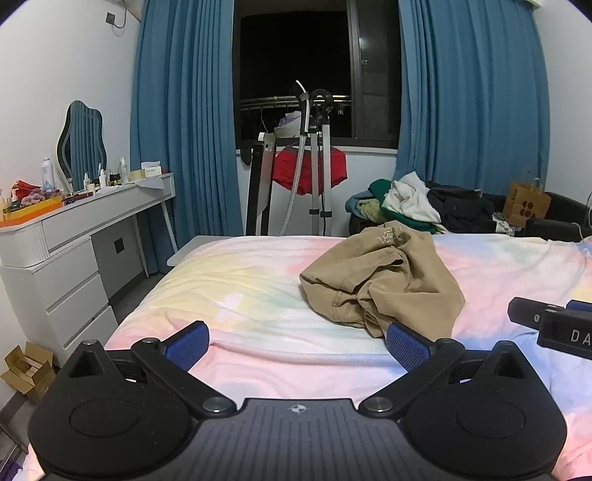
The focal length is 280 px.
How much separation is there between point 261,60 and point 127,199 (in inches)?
59.10

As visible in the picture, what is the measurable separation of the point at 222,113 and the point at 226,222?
2.700 ft

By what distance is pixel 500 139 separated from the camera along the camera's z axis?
54.38 inches

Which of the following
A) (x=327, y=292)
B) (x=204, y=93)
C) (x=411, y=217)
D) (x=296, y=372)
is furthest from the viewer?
(x=204, y=93)

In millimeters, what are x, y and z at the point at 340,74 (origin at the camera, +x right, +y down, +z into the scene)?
(313, -1379, 1737)

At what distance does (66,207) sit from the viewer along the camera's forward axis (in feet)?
2.663

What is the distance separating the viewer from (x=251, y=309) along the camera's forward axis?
1.453 ft

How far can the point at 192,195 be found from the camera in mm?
2009

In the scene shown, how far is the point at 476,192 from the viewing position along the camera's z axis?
130.2 centimetres

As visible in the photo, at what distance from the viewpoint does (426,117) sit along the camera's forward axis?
1425 mm

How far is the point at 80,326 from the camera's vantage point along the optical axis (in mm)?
912

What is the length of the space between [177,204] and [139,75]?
1176 mm

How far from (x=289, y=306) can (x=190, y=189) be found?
184.3cm

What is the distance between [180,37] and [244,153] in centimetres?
120.8

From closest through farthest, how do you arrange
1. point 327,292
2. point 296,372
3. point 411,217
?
point 296,372, point 327,292, point 411,217

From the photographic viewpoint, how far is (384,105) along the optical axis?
168.6cm

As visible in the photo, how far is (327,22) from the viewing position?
1.553 metres

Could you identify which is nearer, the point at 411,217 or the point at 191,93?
the point at 411,217

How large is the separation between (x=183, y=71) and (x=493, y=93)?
7.376 feet

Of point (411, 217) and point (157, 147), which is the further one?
point (157, 147)

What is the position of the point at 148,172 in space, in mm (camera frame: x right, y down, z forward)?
(-1109, -613, 1731)

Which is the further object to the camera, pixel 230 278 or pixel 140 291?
pixel 140 291

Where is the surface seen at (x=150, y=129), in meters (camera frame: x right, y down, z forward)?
(-1.182, -1.002, 1.778)
